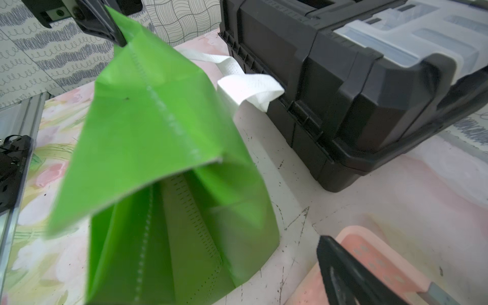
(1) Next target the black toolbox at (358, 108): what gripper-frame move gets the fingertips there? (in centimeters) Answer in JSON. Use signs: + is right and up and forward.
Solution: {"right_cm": 10.1, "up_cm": 5.0, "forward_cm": 8.7}
